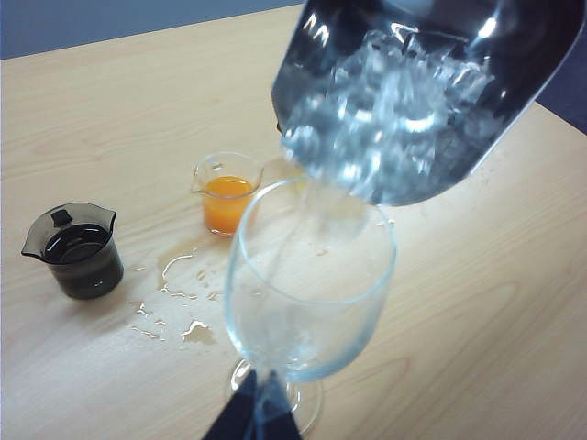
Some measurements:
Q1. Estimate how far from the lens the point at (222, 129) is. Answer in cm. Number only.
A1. 50.9

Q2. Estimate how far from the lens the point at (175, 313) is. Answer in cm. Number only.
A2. 35.0

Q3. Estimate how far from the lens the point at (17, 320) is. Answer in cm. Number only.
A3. 33.0

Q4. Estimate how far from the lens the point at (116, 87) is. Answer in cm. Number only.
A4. 53.4

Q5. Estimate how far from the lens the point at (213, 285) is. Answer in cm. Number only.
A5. 37.2

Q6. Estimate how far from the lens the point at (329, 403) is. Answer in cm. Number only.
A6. 32.0

